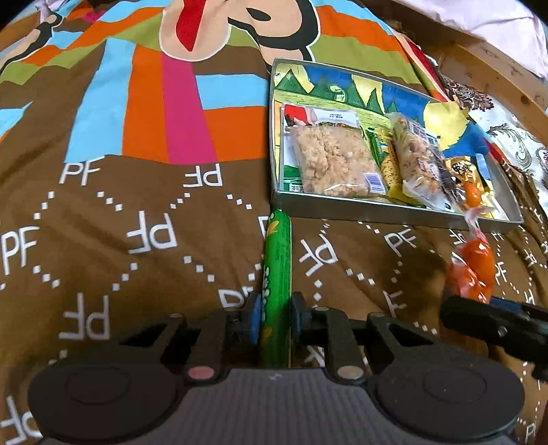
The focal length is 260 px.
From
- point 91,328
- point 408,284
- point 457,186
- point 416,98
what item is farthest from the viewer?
point 416,98

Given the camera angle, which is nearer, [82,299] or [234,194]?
[82,299]

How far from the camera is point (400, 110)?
1.116ft

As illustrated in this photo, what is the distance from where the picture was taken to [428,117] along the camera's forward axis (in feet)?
1.149

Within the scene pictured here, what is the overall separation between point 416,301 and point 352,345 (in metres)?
0.142

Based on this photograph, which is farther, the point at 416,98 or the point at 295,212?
the point at 416,98

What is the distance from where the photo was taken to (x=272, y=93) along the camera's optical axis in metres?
0.258

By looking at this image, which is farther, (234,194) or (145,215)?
(234,194)

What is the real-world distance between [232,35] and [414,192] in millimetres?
327

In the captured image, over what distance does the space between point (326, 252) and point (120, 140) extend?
18.8cm

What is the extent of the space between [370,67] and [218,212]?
395 millimetres

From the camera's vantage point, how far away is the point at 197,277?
0.145m

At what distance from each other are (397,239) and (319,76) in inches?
10.60

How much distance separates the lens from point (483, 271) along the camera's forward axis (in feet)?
0.358

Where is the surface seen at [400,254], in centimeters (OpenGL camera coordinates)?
(10.9, -1.4, -20.6)

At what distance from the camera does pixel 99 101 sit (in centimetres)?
16.5

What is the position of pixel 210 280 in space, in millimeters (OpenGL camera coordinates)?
(-40, -25, -148)

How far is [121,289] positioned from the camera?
0.407ft

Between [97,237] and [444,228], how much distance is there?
0.315 meters

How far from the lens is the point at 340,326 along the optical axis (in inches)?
3.43

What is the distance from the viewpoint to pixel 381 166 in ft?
0.831

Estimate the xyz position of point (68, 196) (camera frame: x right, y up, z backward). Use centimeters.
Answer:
(-13.9, 2.8, -12.6)

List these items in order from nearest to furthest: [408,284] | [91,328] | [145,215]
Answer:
1. [91,328]
2. [145,215]
3. [408,284]
